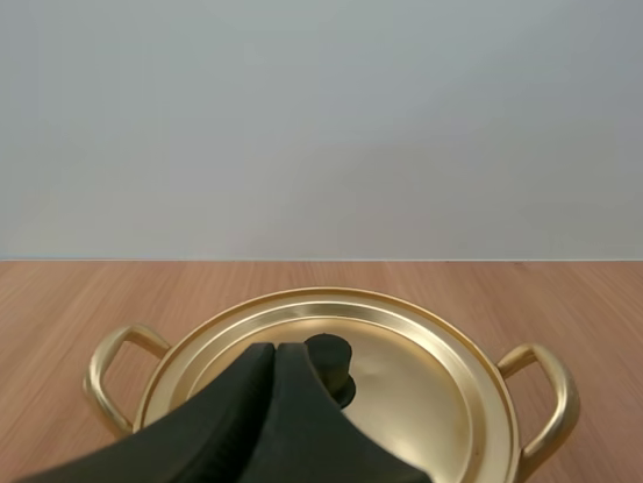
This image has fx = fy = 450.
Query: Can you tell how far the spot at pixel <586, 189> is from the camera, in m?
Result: Close to 0.411 m.
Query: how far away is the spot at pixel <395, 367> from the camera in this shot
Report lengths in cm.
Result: Approximately 23.5 cm.
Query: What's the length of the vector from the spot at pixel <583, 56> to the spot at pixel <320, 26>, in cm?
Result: About 20.9 cm.
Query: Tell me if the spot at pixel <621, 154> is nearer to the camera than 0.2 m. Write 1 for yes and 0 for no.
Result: 0
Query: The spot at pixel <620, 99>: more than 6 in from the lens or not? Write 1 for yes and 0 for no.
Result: 1
